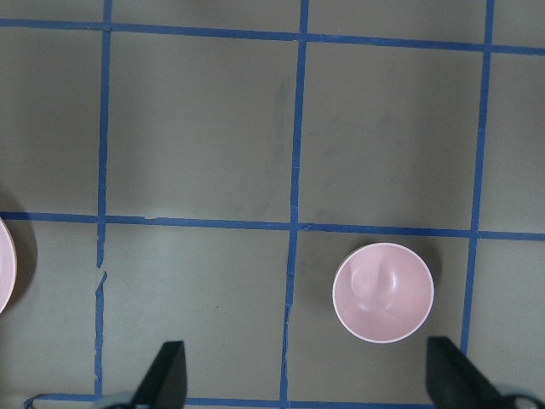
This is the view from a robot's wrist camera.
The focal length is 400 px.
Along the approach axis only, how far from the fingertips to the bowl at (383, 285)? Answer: 34.6cm
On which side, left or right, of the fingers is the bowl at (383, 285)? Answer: Right
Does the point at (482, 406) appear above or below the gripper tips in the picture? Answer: Below
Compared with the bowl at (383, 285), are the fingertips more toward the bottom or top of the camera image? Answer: Bottom
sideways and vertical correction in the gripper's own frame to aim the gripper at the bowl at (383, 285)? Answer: 12.6cm right; 8.1cm down
